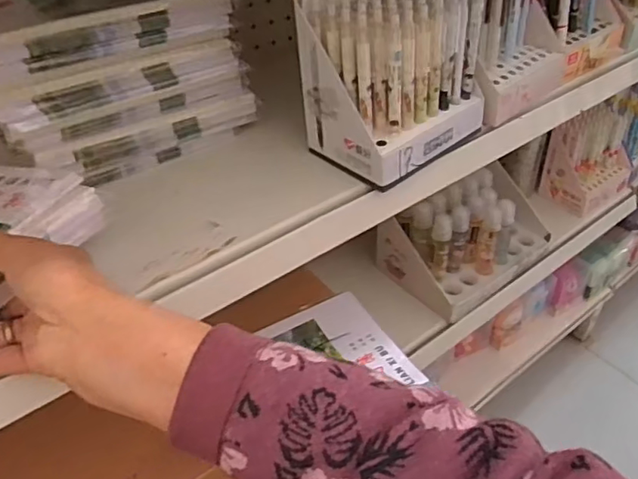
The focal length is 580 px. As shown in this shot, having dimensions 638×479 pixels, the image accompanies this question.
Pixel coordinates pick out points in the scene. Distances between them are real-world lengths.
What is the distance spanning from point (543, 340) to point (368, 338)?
56.6 cm

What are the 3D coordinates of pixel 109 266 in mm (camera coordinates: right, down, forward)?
(-150, 21, 453)

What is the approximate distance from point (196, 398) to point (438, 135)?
0.323m

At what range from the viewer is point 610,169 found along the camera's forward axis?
3.064ft

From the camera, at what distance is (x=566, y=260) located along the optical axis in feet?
3.141

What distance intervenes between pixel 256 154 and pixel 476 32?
0.237m

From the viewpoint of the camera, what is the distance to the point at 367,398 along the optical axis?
0.297 metres

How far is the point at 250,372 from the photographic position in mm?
304

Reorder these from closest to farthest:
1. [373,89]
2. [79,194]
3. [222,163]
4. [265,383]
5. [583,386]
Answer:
[265,383] < [79,194] < [373,89] < [222,163] < [583,386]

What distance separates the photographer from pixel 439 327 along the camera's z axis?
75.7 centimetres

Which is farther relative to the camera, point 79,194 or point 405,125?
point 405,125

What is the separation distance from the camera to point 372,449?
28.8 cm

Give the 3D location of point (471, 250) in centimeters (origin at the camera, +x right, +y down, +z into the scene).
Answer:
(21.4, 1.5, 78.4)

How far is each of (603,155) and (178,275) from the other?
774mm

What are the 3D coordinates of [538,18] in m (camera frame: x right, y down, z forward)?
(0.244, -0.245, 0.618)

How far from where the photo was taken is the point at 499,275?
2.521ft

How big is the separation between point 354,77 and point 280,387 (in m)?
0.279

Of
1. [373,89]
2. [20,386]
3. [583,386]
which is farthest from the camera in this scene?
[583,386]

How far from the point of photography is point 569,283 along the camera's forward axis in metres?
0.993

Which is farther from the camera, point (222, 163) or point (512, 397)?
point (512, 397)

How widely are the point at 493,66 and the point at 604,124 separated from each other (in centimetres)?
40.8

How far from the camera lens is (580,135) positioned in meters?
0.870

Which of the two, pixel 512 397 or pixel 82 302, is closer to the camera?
pixel 82 302
